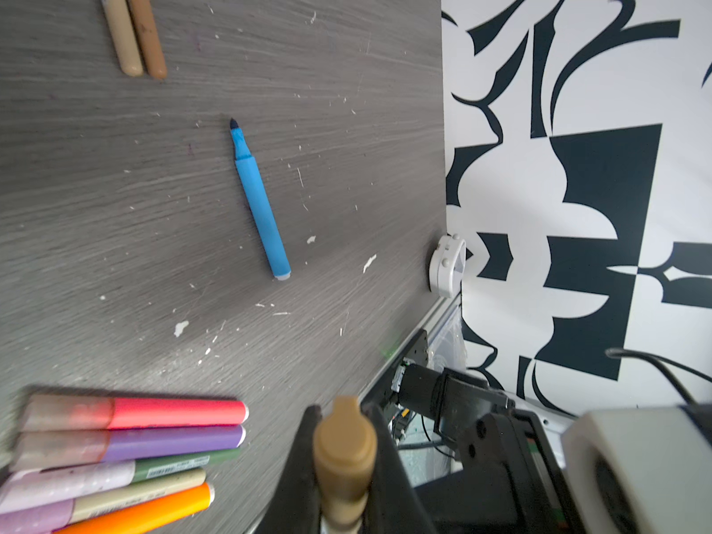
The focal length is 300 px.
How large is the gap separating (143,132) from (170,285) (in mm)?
89

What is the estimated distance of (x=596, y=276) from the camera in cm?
55.5

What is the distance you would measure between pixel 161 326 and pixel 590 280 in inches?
26.02

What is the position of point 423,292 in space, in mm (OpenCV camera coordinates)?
(118, 41, 537)

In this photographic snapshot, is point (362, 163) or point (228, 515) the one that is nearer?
point (228, 515)

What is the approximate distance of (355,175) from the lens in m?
0.342

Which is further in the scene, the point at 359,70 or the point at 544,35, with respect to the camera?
the point at 544,35

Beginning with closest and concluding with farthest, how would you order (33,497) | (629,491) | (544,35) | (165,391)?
1. (629,491)
2. (33,497)
3. (165,391)
4. (544,35)

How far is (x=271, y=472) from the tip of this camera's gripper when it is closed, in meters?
0.241

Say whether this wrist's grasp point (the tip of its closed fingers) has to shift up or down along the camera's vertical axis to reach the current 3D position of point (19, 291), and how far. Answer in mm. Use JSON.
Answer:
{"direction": "up", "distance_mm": 36}

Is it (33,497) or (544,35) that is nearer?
(33,497)

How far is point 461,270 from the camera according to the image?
56.0 centimetres

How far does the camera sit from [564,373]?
645 millimetres

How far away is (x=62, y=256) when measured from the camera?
5.71 inches

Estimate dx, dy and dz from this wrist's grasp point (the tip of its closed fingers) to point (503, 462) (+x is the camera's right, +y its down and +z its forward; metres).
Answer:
(0.070, 0.032, 0.042)

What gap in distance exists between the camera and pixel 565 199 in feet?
1.770

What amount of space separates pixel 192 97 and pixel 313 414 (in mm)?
200

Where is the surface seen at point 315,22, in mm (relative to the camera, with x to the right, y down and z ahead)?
(-38, -213, 267)

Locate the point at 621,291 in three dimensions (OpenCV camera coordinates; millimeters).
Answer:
(455, 39, 542)

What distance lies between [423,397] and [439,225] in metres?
0.290

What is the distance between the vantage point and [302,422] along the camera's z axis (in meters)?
0.085

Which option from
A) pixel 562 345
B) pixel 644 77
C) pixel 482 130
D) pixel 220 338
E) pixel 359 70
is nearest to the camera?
pixel 220 338

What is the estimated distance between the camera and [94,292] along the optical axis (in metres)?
0.158

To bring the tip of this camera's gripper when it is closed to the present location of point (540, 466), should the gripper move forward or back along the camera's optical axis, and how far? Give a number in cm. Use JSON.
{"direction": "forward", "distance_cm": 4.3}

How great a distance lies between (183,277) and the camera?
0.643 ft

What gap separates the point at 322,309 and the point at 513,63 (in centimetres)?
51.4

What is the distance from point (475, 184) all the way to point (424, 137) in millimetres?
190
